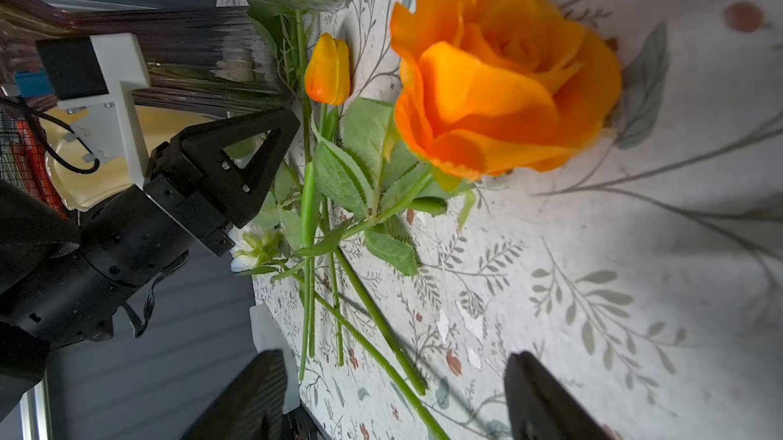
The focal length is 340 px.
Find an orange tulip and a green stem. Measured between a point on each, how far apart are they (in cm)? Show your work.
Orange tulip: pixel (327, 70), depth: about 23.7 cm
Green stem: pixel (436, 433), depth: about 19.5 cm
Gap across the image: about 22.2 cm
Depth gap = 23.7 - 19.5 = 4.2 cm
Distance = sqrt(gap across the image^2 + depth gap^2) = sqrt(22.2^2 + 4.2^2) = 22.6 cm
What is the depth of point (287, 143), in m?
0.264
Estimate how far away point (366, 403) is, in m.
0.299
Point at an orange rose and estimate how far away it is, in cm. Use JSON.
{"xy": [506, 101], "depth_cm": 8.8}
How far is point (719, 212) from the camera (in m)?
0.087
